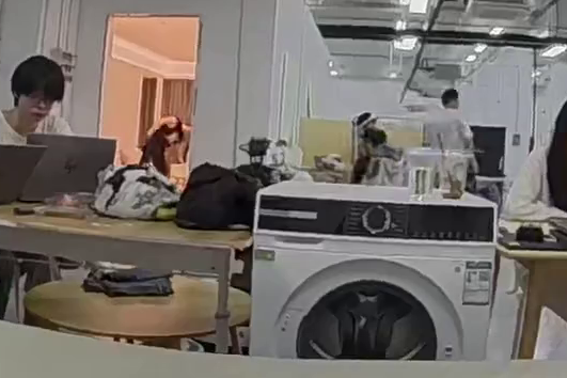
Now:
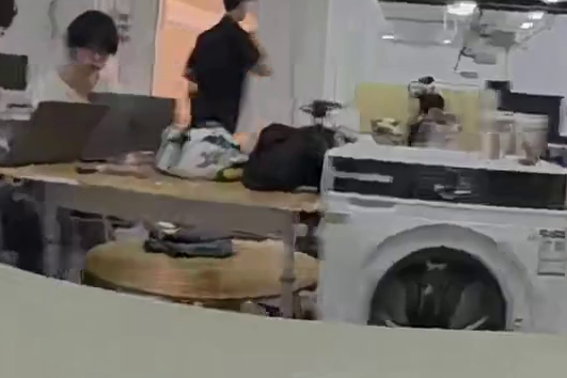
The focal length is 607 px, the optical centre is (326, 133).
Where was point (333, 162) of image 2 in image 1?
[262, 201]
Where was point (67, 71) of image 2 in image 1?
[12, 115]
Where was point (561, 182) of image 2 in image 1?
[486, 214]
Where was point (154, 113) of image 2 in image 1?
[91, 155]
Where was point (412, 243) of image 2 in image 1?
[340, 278]
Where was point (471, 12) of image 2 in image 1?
[414, 46]
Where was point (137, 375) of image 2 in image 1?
out of view
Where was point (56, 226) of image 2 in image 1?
out of view
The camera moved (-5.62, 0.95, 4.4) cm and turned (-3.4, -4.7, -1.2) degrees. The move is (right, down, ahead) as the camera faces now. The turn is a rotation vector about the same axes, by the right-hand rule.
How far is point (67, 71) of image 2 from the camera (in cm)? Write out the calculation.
In image 1: (12, 115)
Lens distortion: too large to triangulate
Depth ≈ 219.6 cm
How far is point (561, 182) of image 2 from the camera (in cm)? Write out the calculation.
In image 1: (486, 214)
Lens distortion: too large to triangulate
Depth ≈ 134.2 cm
